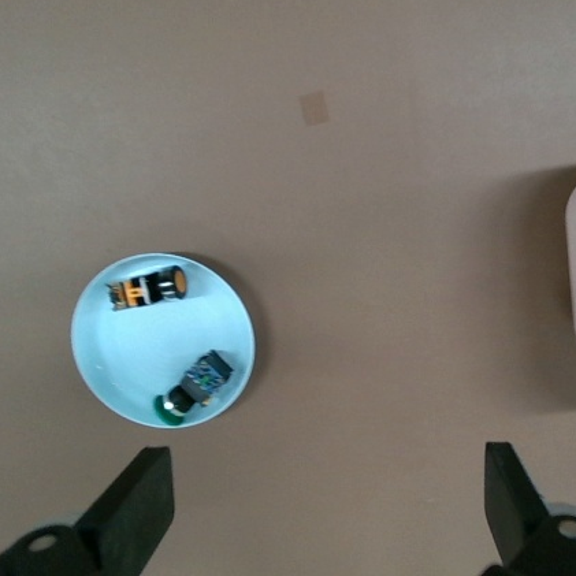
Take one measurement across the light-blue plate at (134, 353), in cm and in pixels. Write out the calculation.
Actual span ≈ 18.6 cm
Edges: (71, 341), (253, 341)
Span in pixels = 253 − 71 = 182 px
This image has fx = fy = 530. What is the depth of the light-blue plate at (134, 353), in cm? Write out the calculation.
Depth = focal length × actual span / span in pixels = 530 × 18.6 / 182 = 54.2 cm
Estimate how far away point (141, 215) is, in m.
0.53
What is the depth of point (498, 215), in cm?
52.4
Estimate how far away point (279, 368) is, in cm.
55.6
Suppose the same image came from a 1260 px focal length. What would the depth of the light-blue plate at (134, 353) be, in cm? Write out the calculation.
Depth = focal length × actual span / span in pixels = 1260 × 18.6 / 182 = 128.8 cm
